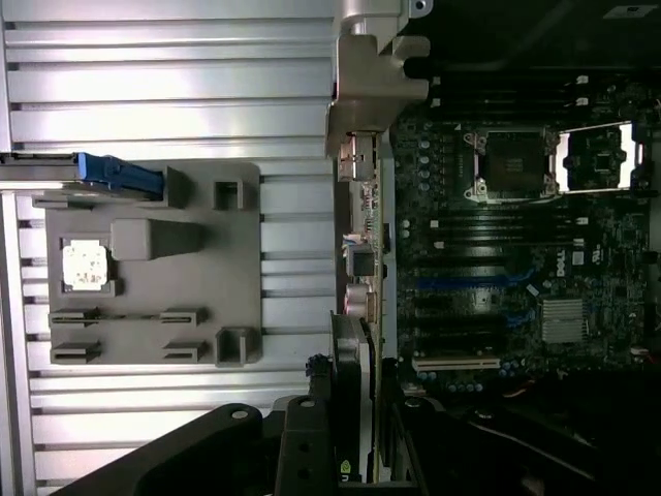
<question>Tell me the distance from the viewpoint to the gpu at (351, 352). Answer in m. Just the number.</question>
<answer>0.135</answer>
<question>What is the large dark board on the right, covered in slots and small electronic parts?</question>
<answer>A computer motherboard</answer>
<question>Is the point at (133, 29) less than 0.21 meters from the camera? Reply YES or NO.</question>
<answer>NO.</answer>
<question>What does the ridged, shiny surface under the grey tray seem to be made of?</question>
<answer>Metal</answer>
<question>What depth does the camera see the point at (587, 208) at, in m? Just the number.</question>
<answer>0.411</answer>
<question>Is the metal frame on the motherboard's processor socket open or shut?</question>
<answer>Open</answer>
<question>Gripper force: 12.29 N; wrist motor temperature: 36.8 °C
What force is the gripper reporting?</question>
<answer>The gripper is reporting a force of 12.29 N.</answer>
